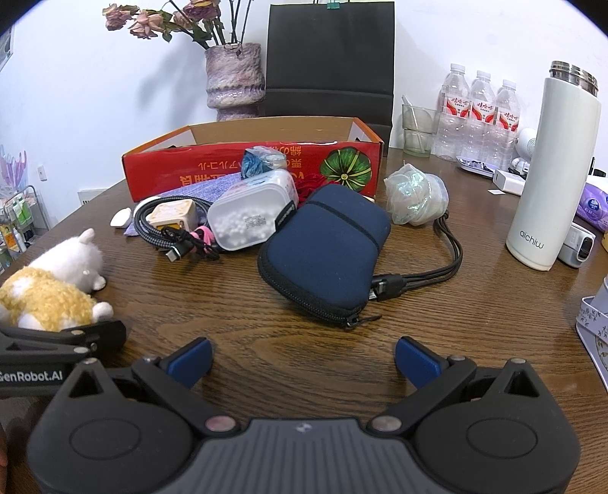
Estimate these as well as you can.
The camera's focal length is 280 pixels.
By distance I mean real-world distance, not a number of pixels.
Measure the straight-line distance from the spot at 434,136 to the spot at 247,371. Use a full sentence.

The spot at 434,136 and the spot at 247,371 sit about 599mm from each other.

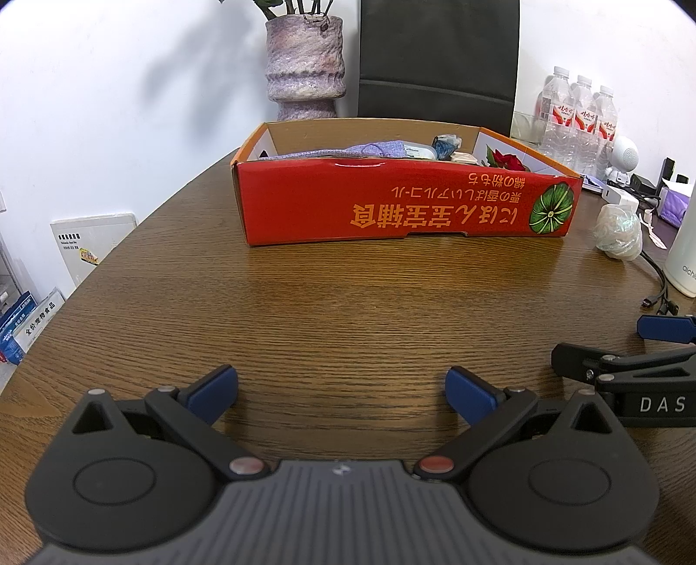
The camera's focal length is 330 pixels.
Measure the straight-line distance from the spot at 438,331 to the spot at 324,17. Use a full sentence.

The spot at 438,331 and the spot at 324,17 sit about 476mm from each other.

